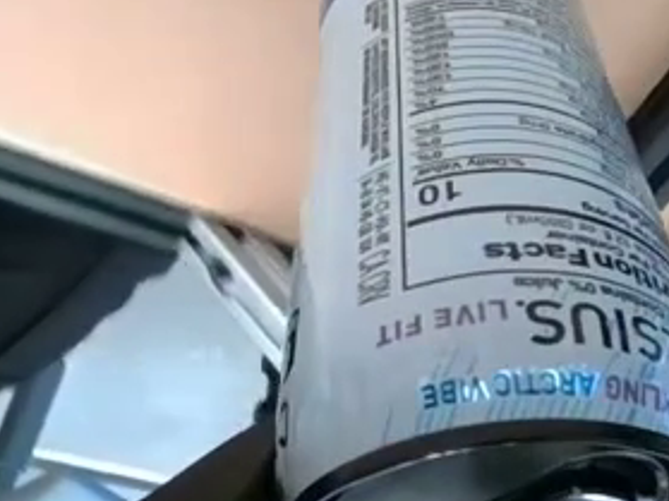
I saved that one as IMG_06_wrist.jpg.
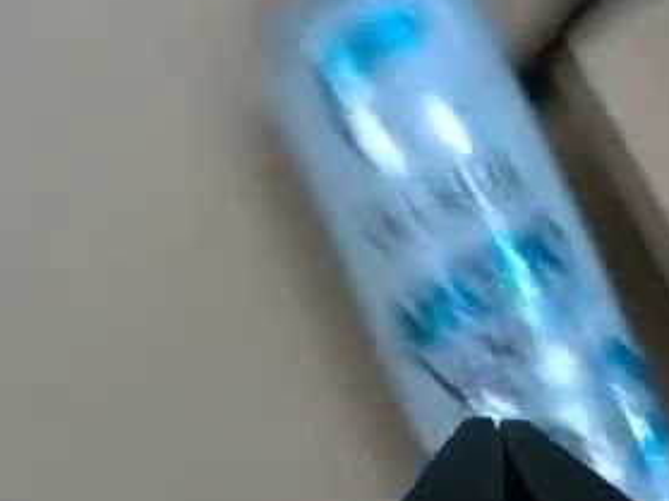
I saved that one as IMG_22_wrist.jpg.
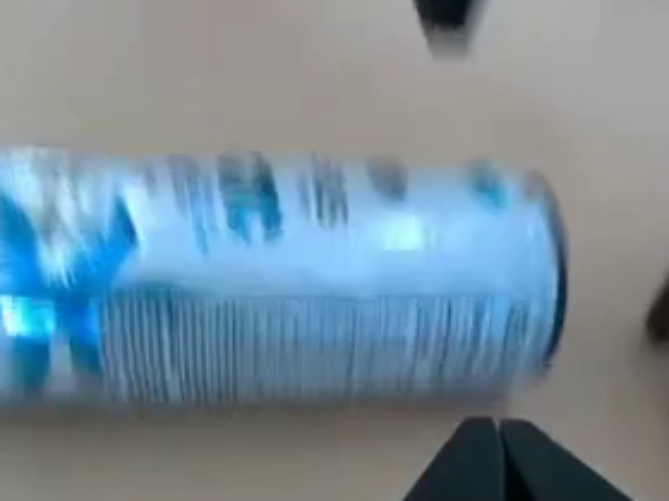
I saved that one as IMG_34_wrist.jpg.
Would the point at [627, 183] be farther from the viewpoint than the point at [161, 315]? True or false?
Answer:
true
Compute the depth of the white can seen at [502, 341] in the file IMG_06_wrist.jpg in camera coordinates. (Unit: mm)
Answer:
74 mm
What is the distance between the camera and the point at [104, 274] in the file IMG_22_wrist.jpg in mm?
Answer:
195 mm
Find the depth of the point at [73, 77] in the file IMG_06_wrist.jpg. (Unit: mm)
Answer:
233 mm
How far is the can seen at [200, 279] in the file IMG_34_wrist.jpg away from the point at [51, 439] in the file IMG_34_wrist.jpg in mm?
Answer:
57 mm
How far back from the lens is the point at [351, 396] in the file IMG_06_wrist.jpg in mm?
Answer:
78 mm
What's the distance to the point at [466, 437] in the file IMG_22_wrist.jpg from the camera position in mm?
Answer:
94 mm
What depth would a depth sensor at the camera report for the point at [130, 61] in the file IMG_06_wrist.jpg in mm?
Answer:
227 mm
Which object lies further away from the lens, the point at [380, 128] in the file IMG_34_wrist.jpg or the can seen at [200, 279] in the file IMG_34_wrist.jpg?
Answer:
the point at [380, 128] in the file IMG_34_wrist.jpg
